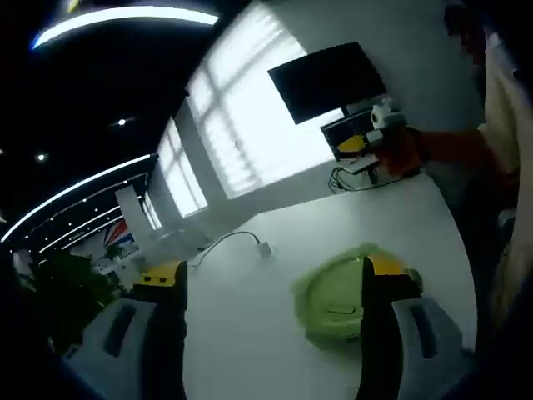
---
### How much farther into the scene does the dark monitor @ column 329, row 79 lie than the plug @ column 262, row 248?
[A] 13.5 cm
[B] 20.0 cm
B

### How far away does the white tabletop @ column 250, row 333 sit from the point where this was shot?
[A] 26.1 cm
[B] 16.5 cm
A

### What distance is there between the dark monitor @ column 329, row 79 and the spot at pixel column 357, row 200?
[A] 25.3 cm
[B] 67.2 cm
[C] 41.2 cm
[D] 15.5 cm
B

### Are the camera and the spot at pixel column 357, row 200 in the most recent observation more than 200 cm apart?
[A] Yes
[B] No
B

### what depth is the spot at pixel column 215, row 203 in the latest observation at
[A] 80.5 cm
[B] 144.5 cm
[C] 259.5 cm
C

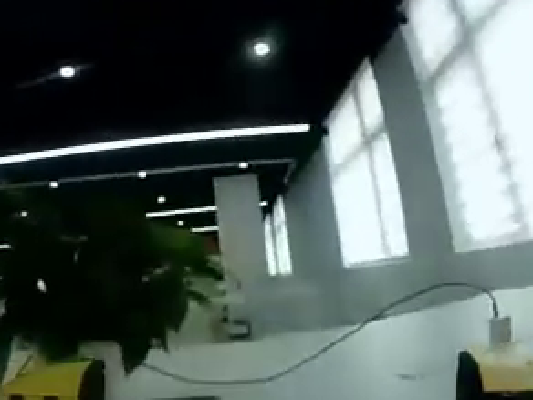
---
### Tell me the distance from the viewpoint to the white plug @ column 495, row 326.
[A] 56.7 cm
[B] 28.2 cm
A

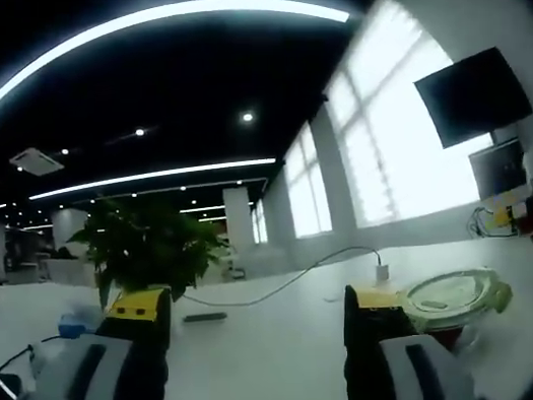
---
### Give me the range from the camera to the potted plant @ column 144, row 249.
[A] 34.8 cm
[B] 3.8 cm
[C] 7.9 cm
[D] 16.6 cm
A

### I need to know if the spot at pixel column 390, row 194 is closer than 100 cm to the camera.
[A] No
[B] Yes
A

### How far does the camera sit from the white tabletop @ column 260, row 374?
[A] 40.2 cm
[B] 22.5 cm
B

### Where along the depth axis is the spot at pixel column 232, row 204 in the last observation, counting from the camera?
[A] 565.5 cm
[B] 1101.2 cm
A

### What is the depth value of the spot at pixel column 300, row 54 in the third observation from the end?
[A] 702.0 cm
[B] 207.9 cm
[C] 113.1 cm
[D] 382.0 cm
C

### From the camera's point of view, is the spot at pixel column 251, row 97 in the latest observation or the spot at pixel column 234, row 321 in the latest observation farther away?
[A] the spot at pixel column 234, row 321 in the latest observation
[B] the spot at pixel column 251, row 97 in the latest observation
B

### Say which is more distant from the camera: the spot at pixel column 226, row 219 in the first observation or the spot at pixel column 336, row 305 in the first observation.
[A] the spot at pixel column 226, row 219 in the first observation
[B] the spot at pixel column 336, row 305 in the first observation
A

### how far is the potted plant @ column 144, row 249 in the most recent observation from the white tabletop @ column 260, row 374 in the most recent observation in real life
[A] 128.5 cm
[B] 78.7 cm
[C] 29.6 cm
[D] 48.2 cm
C

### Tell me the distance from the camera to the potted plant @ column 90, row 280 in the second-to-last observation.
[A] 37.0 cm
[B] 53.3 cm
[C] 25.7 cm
A

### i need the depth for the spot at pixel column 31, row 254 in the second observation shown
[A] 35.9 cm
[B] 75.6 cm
A

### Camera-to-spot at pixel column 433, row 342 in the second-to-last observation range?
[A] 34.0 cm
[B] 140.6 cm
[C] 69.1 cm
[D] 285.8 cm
C

